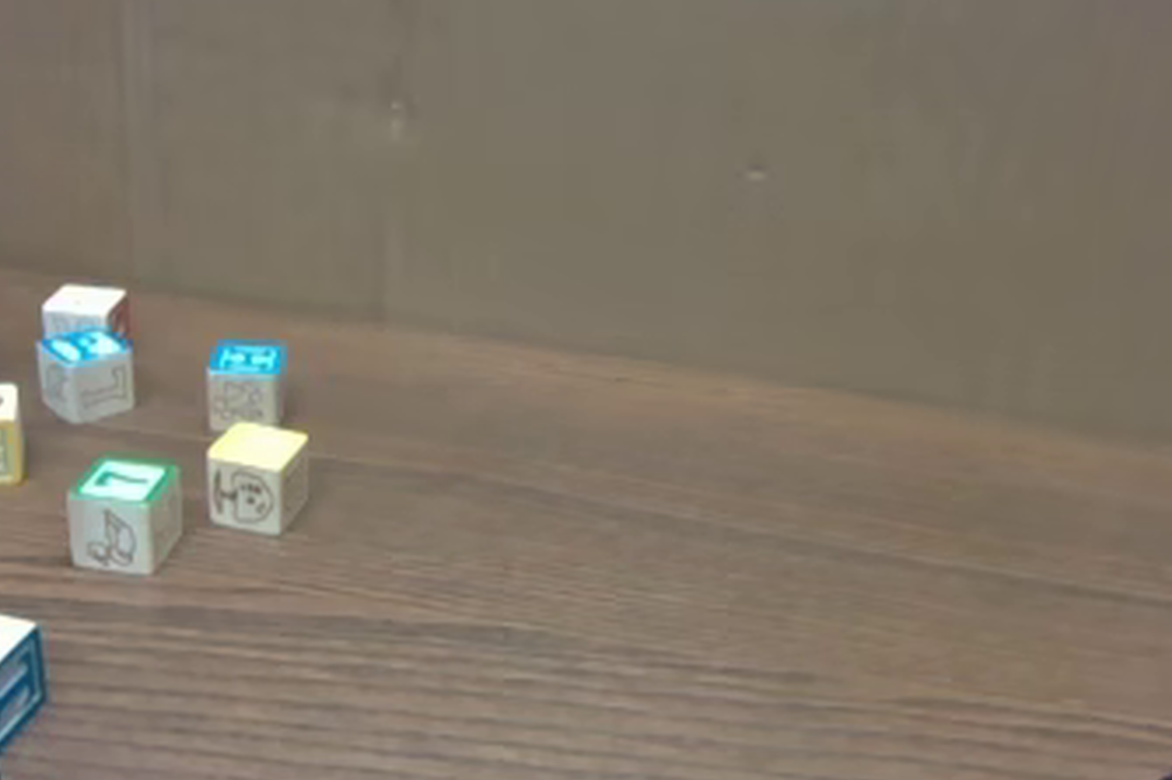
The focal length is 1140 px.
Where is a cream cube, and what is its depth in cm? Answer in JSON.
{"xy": [253, 466], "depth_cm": 43.4}
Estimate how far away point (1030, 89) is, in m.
0.565
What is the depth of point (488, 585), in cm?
43.3
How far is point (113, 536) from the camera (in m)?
0.406
